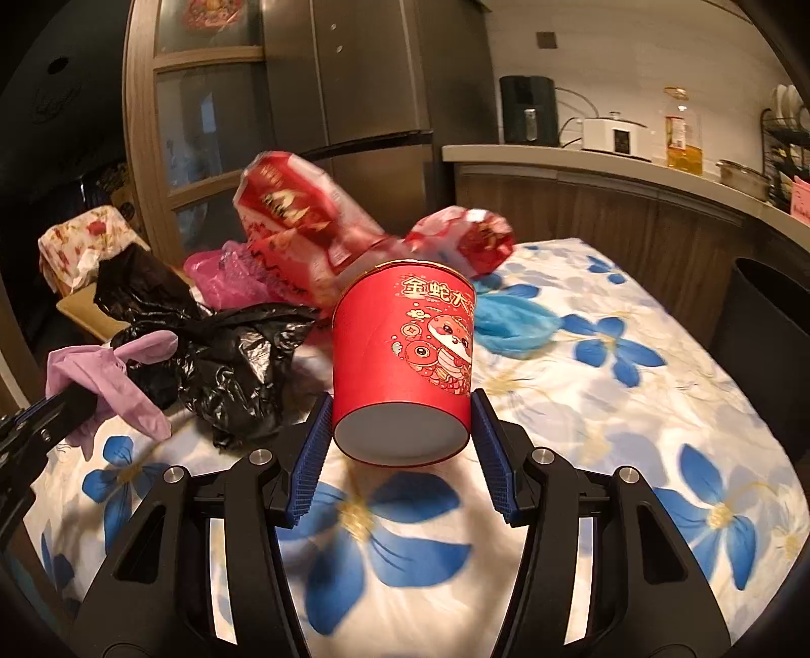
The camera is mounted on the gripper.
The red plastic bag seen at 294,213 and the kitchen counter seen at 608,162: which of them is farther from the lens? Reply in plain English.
Of the pair the red plastic bag seen at 294,213 and the kitchen counter seen at 608,162, the one farther out is the kitchen counter.
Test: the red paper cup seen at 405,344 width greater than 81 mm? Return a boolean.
false
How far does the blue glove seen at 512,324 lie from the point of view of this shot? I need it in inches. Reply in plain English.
The depth of the blue glove seen at 512,324 is 8.3 in.
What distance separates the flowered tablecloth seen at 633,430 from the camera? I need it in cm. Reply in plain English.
In camera coordinates, the flowered tablecloth seen at 633,430 has a depth of 13.7 cm.
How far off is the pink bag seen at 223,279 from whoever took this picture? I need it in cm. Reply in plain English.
The distance from the camera to the pink bag seen at 223,279 is 20.0 cm.
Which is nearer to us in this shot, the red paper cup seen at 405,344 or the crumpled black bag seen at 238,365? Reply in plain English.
Of the red paper cup seen at 405,344 and the crumpled black bag seen at 238,365, nearest the camera position is the red paper cup.
